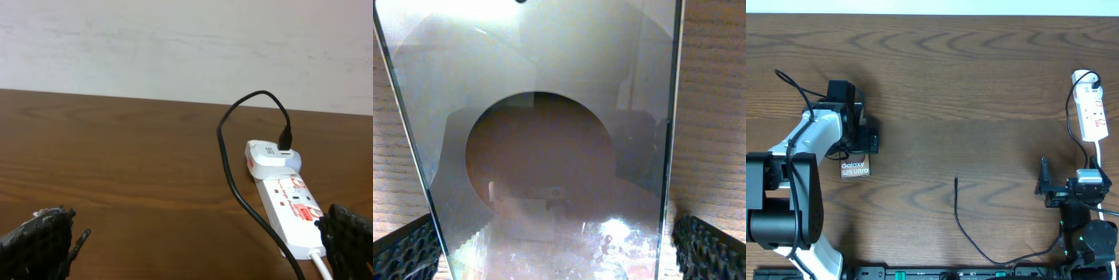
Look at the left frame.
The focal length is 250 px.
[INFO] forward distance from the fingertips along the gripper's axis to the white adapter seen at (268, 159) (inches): 9.1
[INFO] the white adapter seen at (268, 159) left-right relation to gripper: right
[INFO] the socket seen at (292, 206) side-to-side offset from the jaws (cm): right 12.3
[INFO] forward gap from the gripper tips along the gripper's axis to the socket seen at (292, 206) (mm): 177
